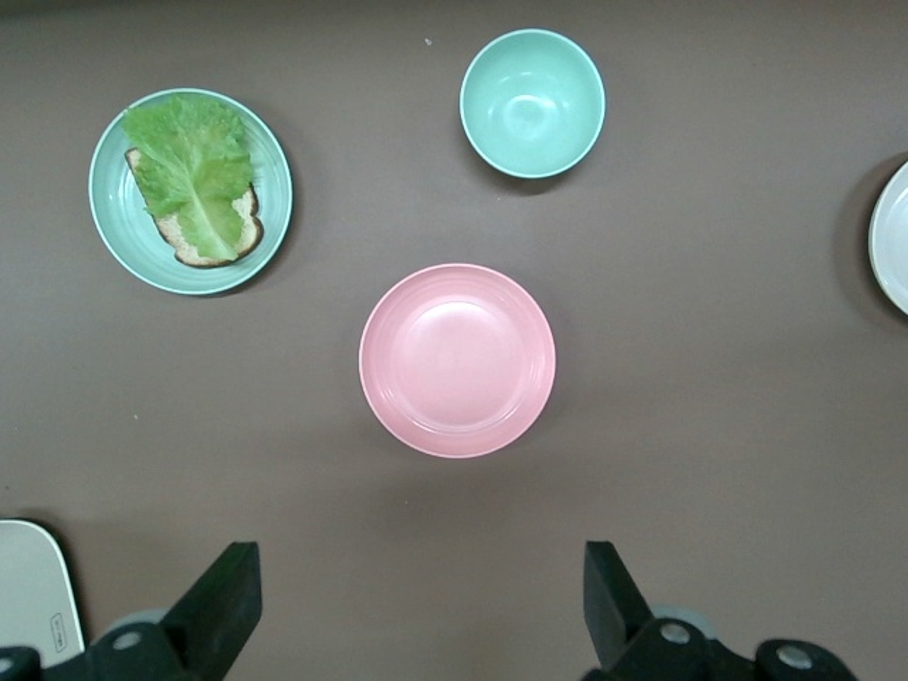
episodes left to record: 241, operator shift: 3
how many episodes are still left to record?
241 episodes
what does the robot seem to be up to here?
making a sandwich
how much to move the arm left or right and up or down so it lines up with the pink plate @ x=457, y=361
Needs 0.9 cm right and 1.1 cm up to point at the pink plate @ x=457, y=361.
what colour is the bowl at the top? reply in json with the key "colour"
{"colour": "mint green"}
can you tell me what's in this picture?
a top-down view of a grey-brown table with a slice of bread and lettuce on a mint green plate, an empty mint bowl, an empty pink plate, part of a white dish at the right edge, a pale rounded object at the lower left and two black gripper parts at the bottom.
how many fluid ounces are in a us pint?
there are 16 us fluid ounces in a us pint.
